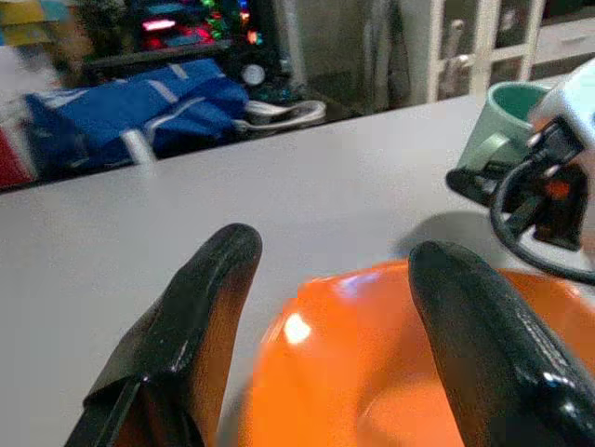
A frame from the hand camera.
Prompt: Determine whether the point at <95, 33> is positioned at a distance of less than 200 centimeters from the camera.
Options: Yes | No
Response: Yes

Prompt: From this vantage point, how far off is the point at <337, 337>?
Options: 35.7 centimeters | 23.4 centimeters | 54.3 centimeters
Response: 23.4 centimeters

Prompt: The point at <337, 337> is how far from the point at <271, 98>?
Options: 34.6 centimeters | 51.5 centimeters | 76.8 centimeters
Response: 76.8 centimeters

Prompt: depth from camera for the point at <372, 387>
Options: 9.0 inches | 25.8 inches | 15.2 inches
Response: 9.0 inches

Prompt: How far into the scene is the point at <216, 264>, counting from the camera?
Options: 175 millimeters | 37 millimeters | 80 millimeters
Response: 80 millimeters

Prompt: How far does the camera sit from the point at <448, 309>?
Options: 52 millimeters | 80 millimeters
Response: 80 millimeters

